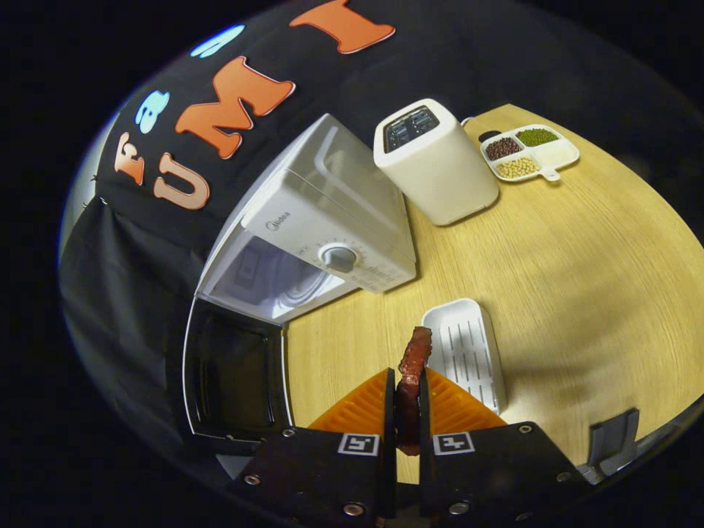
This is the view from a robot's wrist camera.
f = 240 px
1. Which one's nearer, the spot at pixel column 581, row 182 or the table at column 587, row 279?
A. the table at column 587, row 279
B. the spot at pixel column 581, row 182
A. the table at column 587, row 279
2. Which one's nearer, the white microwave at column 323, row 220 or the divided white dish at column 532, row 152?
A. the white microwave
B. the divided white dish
A. the white microwave
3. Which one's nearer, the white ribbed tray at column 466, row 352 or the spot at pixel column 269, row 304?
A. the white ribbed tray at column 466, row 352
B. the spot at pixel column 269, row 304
A. the white ribbed tray at column 466, row 352
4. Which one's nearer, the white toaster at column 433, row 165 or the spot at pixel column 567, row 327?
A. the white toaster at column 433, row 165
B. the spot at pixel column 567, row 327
B. the spot at pixel column 567, row 327
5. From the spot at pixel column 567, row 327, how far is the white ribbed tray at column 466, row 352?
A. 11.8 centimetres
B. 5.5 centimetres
A. 11.8 centimetres
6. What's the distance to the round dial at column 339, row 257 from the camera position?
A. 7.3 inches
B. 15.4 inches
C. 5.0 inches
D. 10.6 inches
D. 10.6 inches
